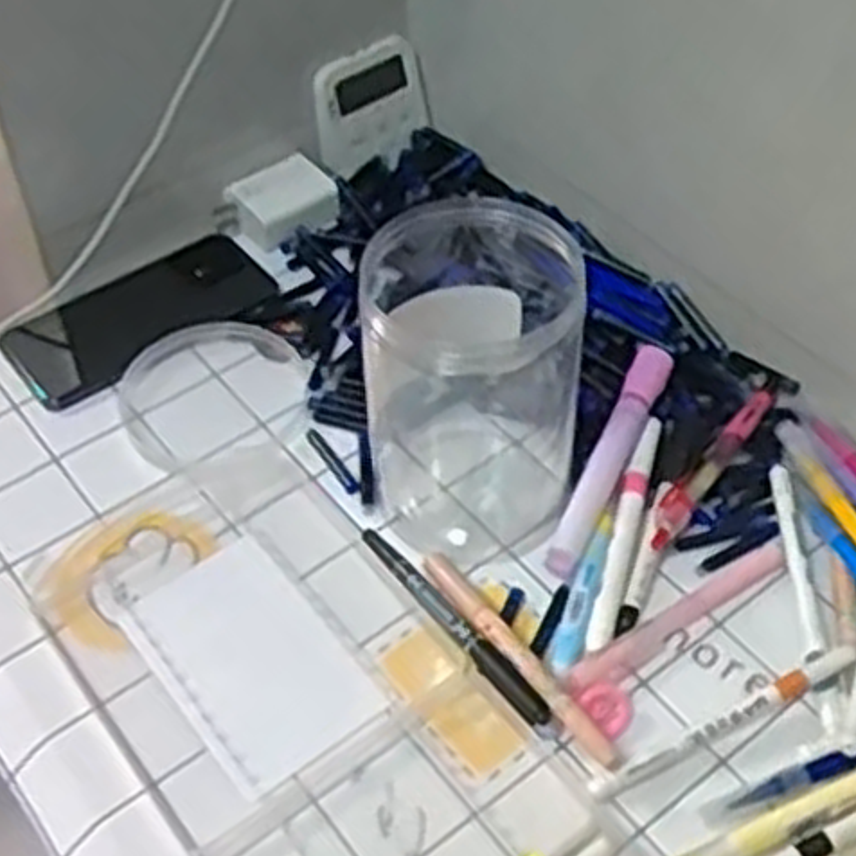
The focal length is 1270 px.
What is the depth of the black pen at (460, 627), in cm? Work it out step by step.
Edge pixels: (367, 529), (551, 728)
Actual size across the line of sight ≈ 12.4 cm
Apparent size = √((551 - 367)² + (728 - 529)²) = 271 px
Depth = focal length × actual size / apparent size = 1270 × 12.4 / 271 = 58.1 cm
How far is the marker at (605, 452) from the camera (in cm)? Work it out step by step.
Edge pixels: (661, 348), (554, 577)
Actual size across the line of sight ≈ 12.6 cm
Apparent size = √((661 - 554)² + (577 - 348)²) = 253 px
Depth = focal length × actual size / apparent size = 1270 × 12.6 / 253 = 63.2 cm
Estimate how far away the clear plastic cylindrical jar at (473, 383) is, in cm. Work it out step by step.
Edge pixels: (466, 197), (466, 570)
Actual size across the line of sight ≈ 17.4 cm
Apparent size = 570 - 197 = 373 px
Depth = focal length × actual size / apparent size = 1270 × 17.4 / 373 = 59.2 cm
